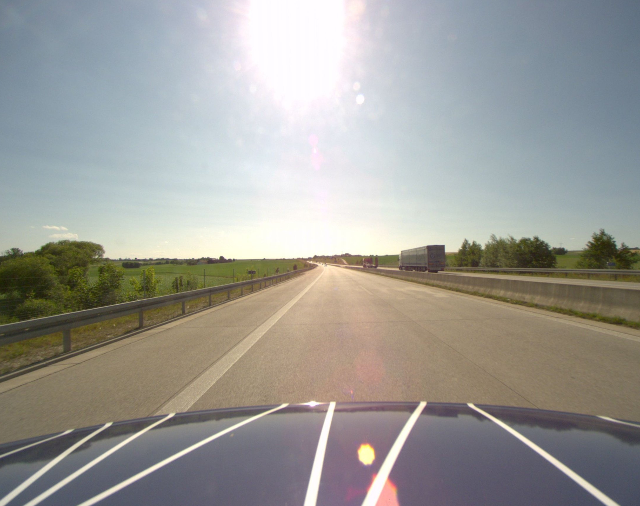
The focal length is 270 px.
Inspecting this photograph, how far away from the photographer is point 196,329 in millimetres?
7533

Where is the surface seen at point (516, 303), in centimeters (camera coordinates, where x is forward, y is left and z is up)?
(905, -700, -178)

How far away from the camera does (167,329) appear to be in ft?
25.8

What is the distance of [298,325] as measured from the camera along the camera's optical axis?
24.5ft

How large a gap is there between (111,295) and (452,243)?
116ft

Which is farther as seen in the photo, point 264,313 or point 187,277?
point 187,277

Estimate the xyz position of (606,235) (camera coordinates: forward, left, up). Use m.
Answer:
(24.22, -27.29, 1.63)

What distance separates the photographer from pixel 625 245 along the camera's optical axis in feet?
73.6

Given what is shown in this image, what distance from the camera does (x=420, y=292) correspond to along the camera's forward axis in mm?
14127

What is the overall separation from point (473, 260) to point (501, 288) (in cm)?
3711

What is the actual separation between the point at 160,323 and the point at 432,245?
111 feet

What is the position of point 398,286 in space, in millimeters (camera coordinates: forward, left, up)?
(18108, -5458, -2344)

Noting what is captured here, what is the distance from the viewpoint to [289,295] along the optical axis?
15.1 metres

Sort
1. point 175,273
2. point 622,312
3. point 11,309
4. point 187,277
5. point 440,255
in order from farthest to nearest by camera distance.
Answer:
point 11,309
point 440,255
point 187,277
point 175,273
point 622,312

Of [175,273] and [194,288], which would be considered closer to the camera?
[175,273]

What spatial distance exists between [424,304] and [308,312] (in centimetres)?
458

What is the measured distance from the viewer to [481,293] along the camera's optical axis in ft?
37.7

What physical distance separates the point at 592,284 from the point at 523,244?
20.1 meters

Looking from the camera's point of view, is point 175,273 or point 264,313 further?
point 175,273

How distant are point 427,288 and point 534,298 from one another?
776 centimetres

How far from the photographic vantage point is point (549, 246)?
30.0 meters

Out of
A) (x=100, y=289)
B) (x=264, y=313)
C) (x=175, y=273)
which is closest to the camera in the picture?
(x=264, y=313)

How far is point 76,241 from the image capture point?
2577 inches
